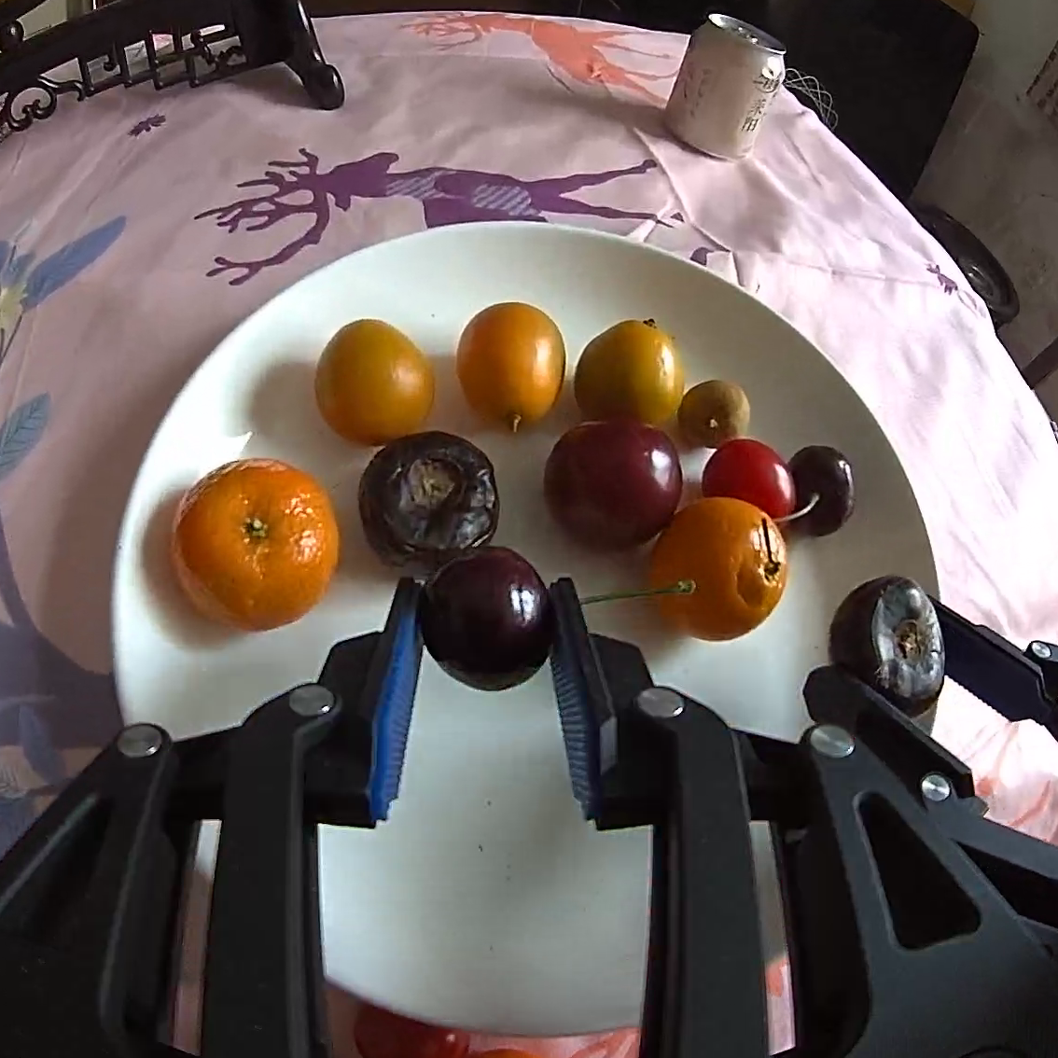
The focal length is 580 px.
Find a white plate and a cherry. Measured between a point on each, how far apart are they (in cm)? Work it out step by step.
White plate: pixel (830, 382), depth ≈ 18.8 cm
Cherry: pixel (487, 617), depth ≈ 10.7 cm
Offset in the image plane ≈ 14.3 cm
Depth offset = 18.8 − 10.7 = 8.1 cm
Distance = √(offset in the image plane² + depth offset²) = √(14.3² + 8.1²) = 16.4 cm
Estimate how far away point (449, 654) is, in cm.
10.9
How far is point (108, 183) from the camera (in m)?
0.250
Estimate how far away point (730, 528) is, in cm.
13.9
